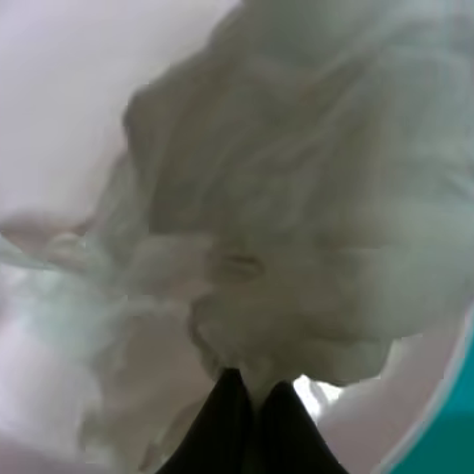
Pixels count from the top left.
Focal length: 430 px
Prompt: If the camera pans steadily, which direction, right or left, keeps the large white plate seen at (32, 120) in view the longest?
Response: left

Prompt: A puck slides from the large white plate seen at (32, 120) horizontally toward the left border of the image. Will it go over the image's central vertical line?
Response: no

